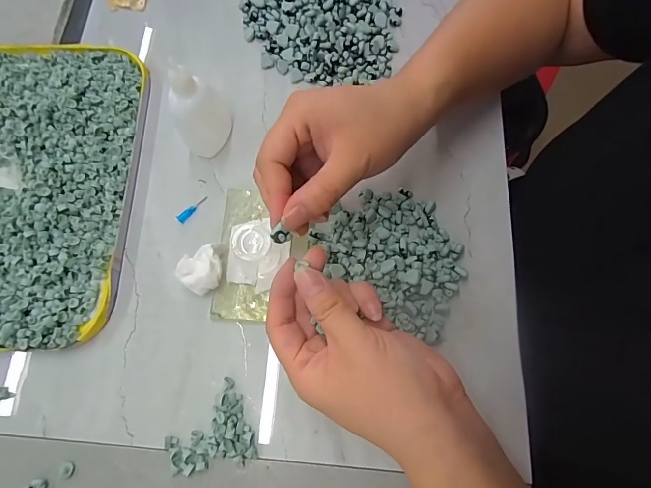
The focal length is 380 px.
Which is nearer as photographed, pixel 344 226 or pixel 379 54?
pixel 344 226

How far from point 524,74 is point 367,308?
0.239 meters

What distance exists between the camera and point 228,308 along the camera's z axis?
0.287m

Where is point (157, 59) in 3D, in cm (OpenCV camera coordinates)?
(-16.3, -17.9, 36.5)

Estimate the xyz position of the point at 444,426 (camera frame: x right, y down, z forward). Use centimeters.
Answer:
(5.6, 8.6, 18.3)

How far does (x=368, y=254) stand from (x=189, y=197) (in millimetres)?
158

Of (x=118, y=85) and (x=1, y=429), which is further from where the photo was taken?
(x=118, y=85)

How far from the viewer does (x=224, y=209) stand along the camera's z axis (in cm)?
31.6

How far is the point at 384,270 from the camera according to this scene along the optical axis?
0.905 ft

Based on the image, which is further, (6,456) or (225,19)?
(225,19)

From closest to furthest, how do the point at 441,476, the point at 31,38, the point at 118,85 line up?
the point at 441,476
the point at 118,85
the point at 31,38

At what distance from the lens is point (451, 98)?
0.252 metres

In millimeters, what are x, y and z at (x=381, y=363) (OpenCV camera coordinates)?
(28, 59, 191)

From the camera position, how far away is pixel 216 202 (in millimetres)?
319

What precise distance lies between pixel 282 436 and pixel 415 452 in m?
0.119

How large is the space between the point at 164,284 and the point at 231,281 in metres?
0.055

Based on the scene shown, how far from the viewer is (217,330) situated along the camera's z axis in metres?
0.287

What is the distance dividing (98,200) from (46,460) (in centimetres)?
19.3

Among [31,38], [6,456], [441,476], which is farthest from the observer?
[31,38]

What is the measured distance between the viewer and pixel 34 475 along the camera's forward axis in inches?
10.05

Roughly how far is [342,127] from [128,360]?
230mm

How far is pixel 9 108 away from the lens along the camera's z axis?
1.054 ft

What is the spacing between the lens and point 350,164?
21.6 centimetres
